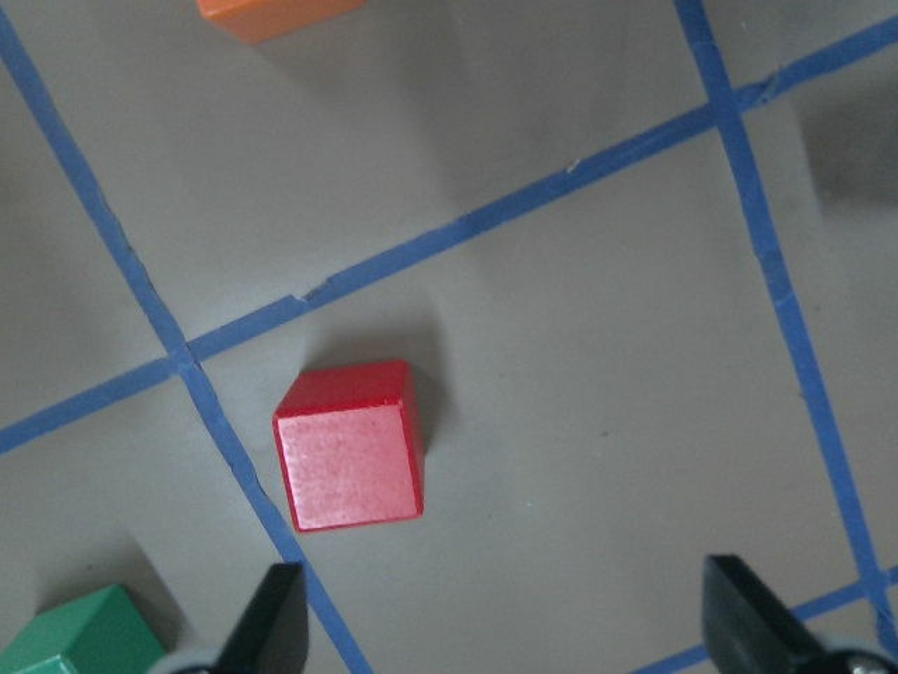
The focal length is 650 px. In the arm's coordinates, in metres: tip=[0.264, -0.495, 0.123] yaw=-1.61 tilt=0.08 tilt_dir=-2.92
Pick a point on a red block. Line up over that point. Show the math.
Red block: at (347, 438)
Spot straight below the gripper: (473, 415)
Error right in the picture ≈ -0.048 m
Error up in the picture ≈ 0.007 m (measured in the arm's xy plane; from this camera angle, the point appears below the landing spot)
Picture right, in the arm's axes = (cos(yaw), sin(yaw)) = (cos(-1.61), sin(-1.61)) = (-0.039, -0.999)
Picture up, in the arm's axes = (-sin(yaw), cos(yaw)) = (0.999, -0.039)
Move = error right · picture right + error up · picture up = -0.048 · (-0.039, -0.999) + 0.007 · (0.999, -0.039) = (0.009, 0.048) m
New position = tip + move = (0.264, -0.495) + (0.009, 0.048) = (0.273, -0.447) m
Length of the move = √(0.009² + 0.048²) = 0.049 m
Lined up before the move (within 0.02 m)? 0.049 ≥ 0.02, so no
